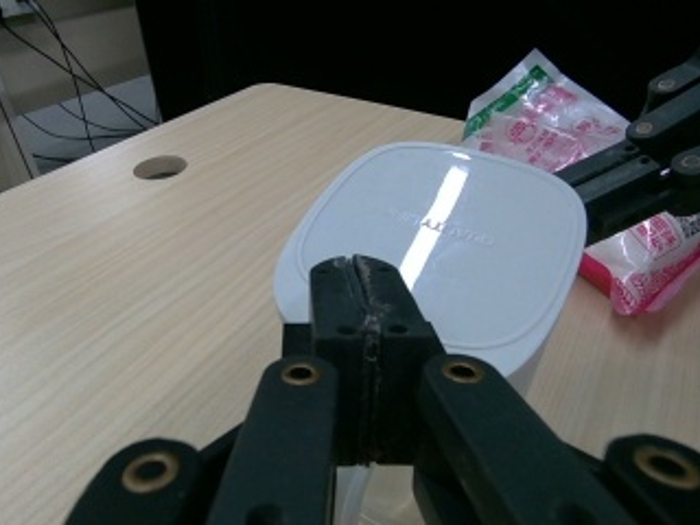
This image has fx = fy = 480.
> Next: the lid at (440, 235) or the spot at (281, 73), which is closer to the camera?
The lid at (440, 235).
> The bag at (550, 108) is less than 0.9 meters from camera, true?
Yes.
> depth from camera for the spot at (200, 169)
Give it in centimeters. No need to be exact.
43 centimeters.
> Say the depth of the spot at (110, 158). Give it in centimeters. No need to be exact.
45 centimeters.
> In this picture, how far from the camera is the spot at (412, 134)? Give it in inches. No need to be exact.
20 inches.
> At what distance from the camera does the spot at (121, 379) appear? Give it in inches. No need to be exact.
9 inches.
